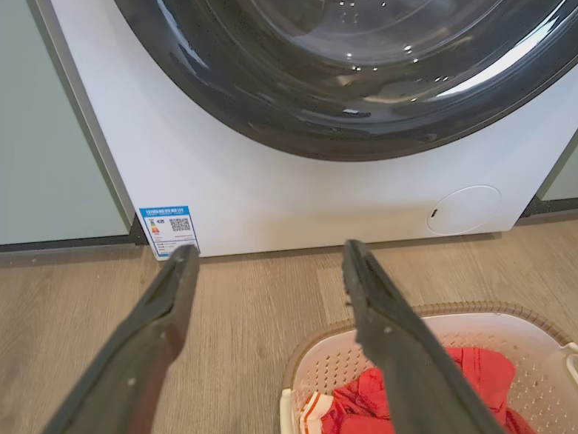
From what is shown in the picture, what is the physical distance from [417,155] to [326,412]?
32.5cm

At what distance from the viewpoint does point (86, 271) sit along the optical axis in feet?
1.957

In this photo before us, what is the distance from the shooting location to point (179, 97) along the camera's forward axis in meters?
0.372

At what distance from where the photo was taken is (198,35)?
0.313 m

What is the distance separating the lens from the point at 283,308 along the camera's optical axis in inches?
21.71

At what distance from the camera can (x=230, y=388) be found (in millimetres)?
471

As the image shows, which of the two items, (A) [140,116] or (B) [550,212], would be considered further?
(B) [550,212]

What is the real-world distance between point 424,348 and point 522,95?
40.3cm

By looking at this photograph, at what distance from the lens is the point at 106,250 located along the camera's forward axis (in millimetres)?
625

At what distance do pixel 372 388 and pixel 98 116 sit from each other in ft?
1.384

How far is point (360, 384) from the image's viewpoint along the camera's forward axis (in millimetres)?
414

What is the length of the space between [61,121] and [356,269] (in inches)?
16.27

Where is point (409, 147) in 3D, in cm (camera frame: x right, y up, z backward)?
(13.4, 7.8, -40.6)

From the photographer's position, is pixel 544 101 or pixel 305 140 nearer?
pixel 305 140

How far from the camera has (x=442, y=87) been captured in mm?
370

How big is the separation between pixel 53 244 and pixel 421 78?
1.838ft

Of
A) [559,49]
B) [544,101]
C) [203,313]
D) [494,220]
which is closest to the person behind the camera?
[559,49]

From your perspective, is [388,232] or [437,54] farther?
[388,232]

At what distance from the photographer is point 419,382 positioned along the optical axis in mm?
66

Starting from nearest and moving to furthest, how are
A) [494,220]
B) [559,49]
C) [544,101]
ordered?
[559,49] → [544,101] → [494,220]

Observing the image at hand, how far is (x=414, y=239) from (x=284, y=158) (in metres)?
0.318

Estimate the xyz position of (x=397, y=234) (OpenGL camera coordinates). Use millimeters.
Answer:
(175, -28, -591)

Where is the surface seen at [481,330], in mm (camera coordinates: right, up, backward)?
(208, -123, -396)
